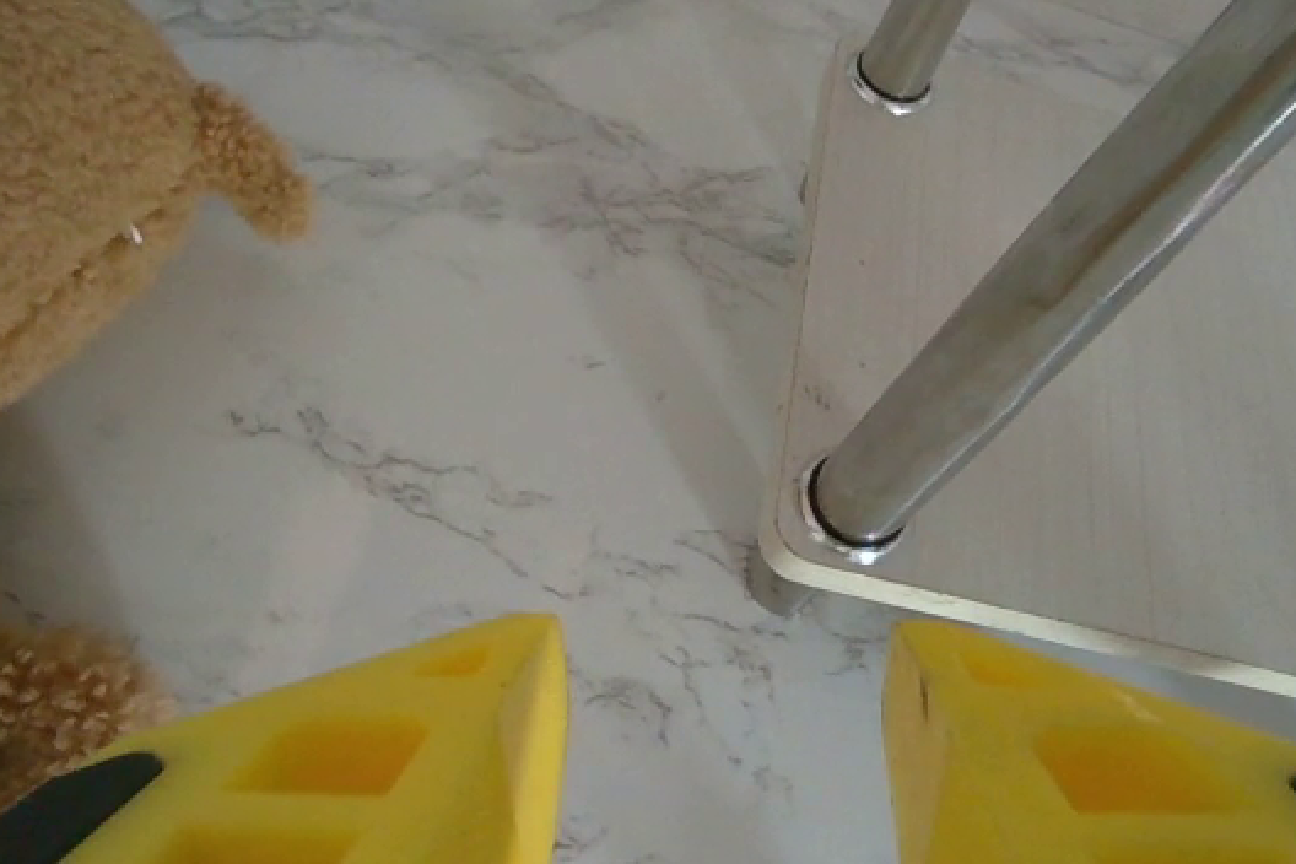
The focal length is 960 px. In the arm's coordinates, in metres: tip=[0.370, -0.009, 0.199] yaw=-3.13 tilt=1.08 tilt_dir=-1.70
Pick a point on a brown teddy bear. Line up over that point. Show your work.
Brown teddy bear: pixel (82, 146)
Going straight down, the gripper lands at: (546, 839)
Error right in the image ≈ -0.133 m
Error up in the image ≈ 0.137 m
Image right, in the arm's axes = (cos(yaw), sin(yaw)) = (cos(-3.13), sin(-3.13)) = (-1.000, -0.012)
Image up, in the arm's axes = (-sin(yaw), cos(yaw)) = (0.012, -1.000)
Move = error right · image right + error up · image up = -0.133 · (-1.000, -0.012) + 0.137 · (0.012, -1.000) = (0.135, -0.135) m
Goal = tip + move = (0.370, -0.009) + (0.135, -0.135) = (0.505, -0.144) m
Distance to move = √(0.135² + (-0.135)²) = 0.191 m
Lined up before moving (within 0.02 m)? 0.191 ≥ 0.02, so no
